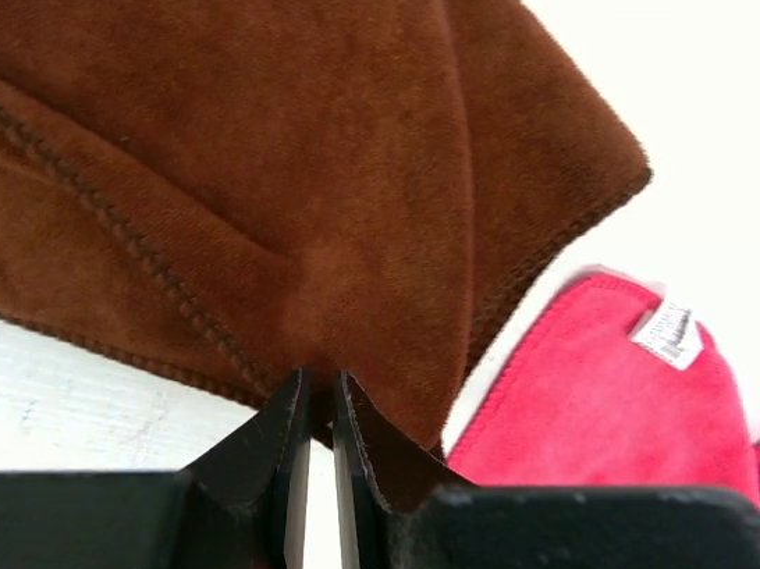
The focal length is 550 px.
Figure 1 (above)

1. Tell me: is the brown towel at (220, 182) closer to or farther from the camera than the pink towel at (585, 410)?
Closer.
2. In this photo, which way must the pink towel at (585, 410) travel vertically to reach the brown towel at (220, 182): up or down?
Up.
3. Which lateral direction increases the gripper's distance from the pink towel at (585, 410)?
Left.
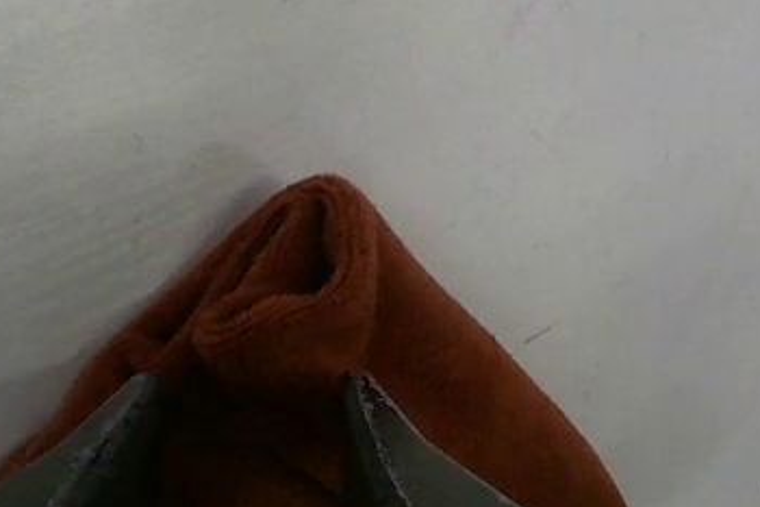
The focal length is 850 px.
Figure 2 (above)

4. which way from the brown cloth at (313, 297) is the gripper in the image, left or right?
Left.
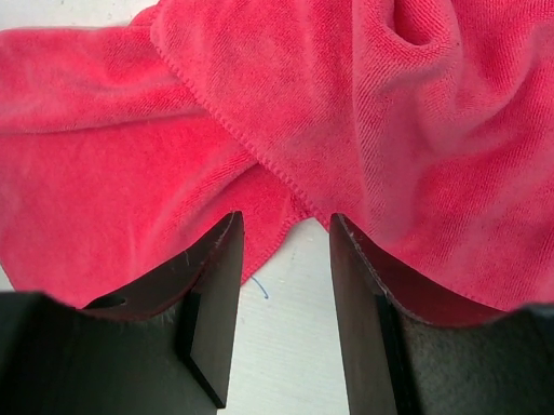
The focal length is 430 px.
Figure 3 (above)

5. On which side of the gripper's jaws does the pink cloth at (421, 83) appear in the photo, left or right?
Right.
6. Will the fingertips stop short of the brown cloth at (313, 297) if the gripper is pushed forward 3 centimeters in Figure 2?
Nope.
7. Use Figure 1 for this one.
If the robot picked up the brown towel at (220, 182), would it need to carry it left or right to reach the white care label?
Right.
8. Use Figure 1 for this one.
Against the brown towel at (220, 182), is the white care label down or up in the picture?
Down.
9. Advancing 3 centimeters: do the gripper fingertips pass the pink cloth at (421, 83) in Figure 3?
Nope.
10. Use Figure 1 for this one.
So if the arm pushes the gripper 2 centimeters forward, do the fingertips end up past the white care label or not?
Nope.
